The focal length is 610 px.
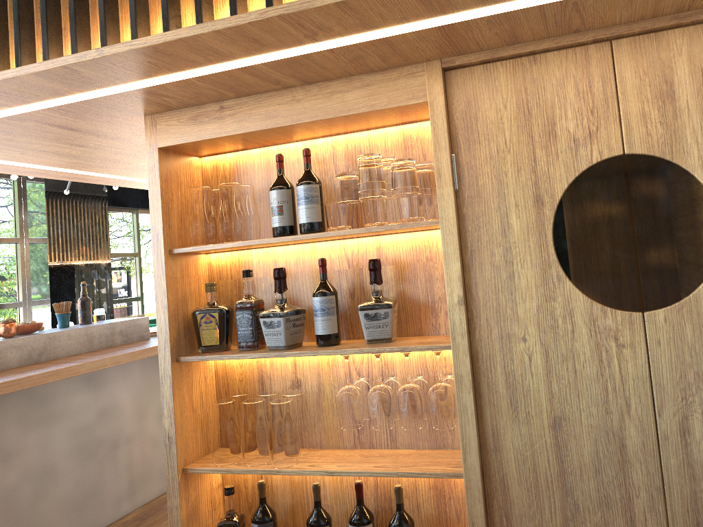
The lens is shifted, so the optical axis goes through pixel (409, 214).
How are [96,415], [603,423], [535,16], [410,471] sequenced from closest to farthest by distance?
[535,16] → [603,423] → [410,471] → [96,415]

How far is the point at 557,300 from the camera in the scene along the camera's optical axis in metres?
1.75

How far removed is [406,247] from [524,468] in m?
0.80

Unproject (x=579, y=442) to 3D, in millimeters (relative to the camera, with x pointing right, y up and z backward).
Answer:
(481, -642, -1719)

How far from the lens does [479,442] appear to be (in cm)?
180

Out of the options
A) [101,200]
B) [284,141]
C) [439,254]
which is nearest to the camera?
[439,254]

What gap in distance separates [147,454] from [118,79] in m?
3.11

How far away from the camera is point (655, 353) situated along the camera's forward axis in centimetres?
167

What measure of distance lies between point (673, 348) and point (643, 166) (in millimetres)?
505

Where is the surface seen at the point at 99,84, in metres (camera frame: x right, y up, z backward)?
(-0.92, 0.39, -1.80)

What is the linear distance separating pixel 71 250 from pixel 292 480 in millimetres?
7119

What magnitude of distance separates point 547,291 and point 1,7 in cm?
180

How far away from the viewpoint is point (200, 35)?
1510 mm

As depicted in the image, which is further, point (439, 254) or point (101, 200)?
point (101, 200)

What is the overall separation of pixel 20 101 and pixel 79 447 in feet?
8.06

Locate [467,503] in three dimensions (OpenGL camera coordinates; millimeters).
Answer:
(170, -845, -1784)

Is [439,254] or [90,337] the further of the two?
[90,337]

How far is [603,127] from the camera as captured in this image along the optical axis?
173 cm

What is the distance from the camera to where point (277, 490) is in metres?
2.24

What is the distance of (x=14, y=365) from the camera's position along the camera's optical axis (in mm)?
3204

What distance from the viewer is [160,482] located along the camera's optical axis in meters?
4.11

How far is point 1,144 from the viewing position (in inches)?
94.9

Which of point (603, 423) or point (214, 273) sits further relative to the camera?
point (214, 273)
